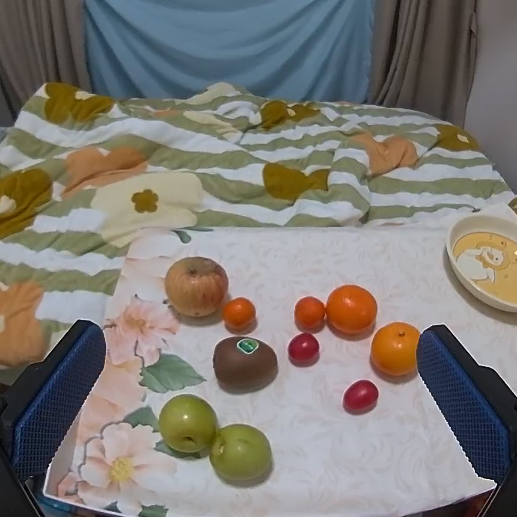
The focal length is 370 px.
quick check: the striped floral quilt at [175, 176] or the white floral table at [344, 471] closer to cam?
white floral table
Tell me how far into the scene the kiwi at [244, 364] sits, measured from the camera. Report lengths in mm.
334
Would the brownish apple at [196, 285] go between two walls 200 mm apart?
Yes.
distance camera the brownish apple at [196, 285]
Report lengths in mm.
385
